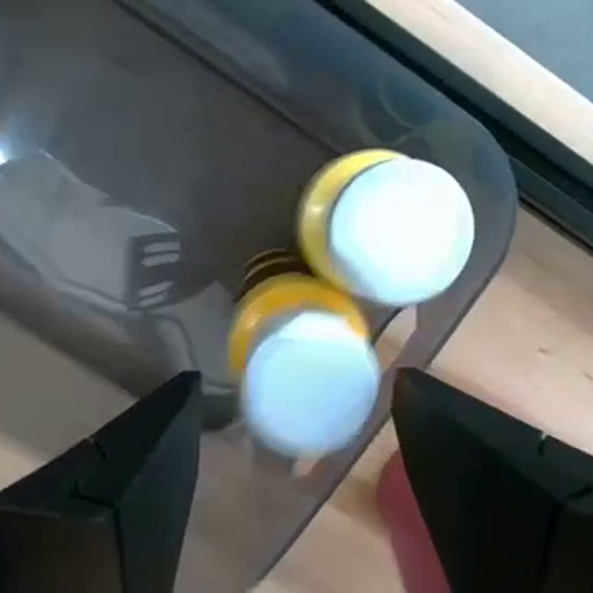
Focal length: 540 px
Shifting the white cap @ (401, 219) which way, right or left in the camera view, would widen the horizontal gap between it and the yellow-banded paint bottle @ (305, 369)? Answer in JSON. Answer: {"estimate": "right"}
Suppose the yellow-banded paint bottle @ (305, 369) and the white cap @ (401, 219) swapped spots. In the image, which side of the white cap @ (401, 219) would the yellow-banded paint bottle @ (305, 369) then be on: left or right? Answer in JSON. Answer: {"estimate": "right"}
